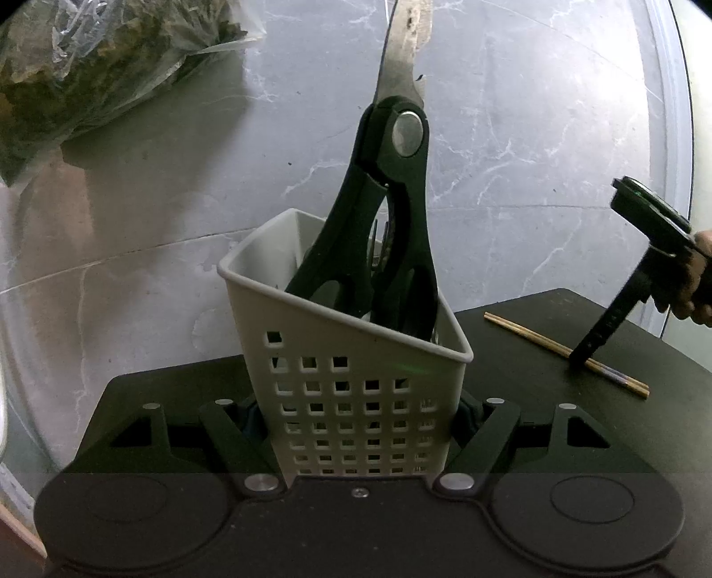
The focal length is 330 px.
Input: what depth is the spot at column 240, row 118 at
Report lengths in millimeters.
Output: 274 mm
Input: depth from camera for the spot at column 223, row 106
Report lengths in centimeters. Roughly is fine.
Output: 26 cm
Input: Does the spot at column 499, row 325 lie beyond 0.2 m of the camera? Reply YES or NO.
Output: YES
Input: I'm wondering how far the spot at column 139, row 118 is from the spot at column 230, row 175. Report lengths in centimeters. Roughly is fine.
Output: 12 cm
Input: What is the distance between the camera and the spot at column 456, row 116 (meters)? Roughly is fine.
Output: 0.33 m
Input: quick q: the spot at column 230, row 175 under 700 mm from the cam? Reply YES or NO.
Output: YES
